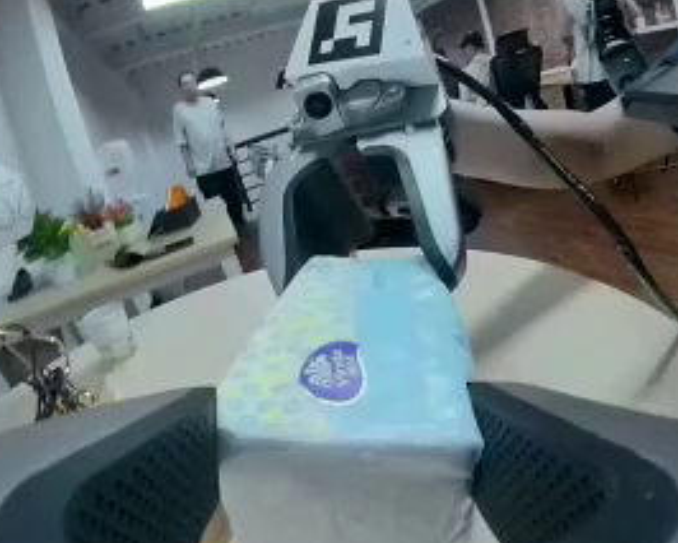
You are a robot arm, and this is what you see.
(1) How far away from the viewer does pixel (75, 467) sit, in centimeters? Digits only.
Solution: 5
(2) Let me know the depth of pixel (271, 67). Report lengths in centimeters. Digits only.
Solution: 434
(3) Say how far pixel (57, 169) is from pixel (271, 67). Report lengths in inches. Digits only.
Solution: 134
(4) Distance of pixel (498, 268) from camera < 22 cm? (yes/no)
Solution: no
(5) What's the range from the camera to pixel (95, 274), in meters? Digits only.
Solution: 1.11
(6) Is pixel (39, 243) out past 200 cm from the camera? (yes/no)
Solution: no
